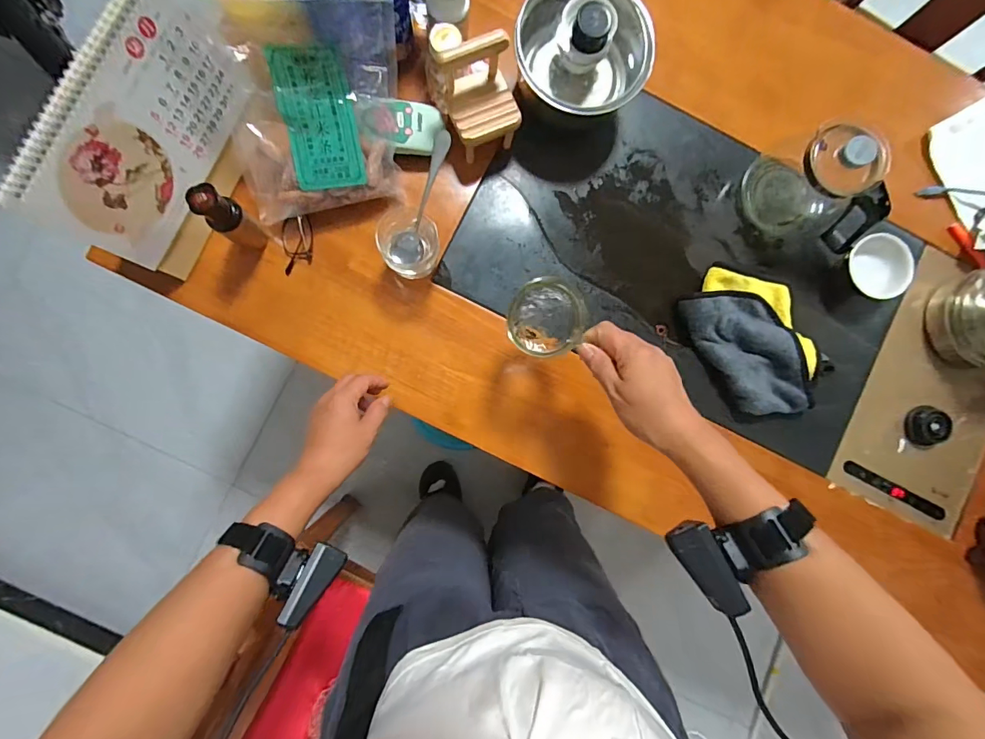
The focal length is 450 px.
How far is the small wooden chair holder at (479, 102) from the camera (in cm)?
52.1
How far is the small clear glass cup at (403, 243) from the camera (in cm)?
53.4
